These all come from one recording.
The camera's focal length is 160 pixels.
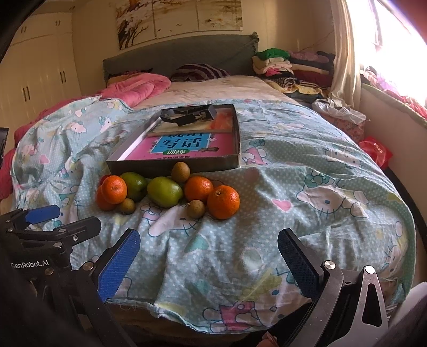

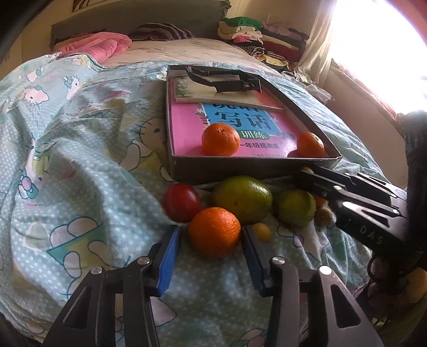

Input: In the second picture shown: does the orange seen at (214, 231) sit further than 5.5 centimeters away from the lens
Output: yep
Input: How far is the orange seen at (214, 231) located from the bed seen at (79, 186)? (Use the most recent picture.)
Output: approximately 12.9 centimeters
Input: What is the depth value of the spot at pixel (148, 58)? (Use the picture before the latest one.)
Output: approximately 163.8 centimeters
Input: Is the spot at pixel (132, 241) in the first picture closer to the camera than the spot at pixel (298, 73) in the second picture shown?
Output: yep
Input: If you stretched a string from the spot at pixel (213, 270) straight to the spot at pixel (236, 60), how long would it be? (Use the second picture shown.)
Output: approximately 78.8 centimeters
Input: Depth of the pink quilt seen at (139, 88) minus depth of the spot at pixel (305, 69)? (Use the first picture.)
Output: approximately -38.3 centimeters
